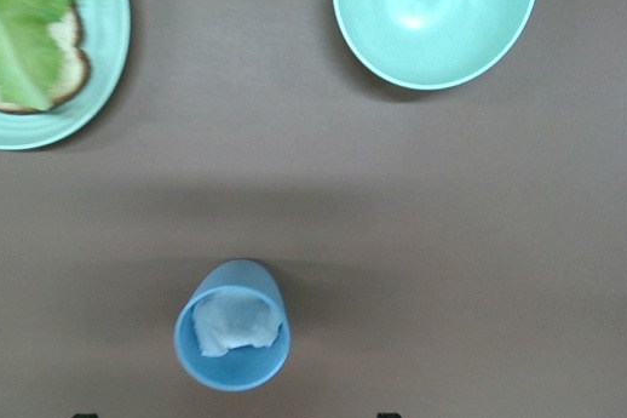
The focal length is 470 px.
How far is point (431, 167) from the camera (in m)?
0.391
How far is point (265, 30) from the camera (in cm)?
36.3
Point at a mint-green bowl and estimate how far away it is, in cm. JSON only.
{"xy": [427, 17], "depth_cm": 34.9}
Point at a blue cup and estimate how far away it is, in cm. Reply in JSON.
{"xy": [242, 368], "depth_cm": 35.4}
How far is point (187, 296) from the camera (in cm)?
42.3
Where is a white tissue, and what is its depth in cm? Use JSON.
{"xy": [231, 319], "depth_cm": 36.6}
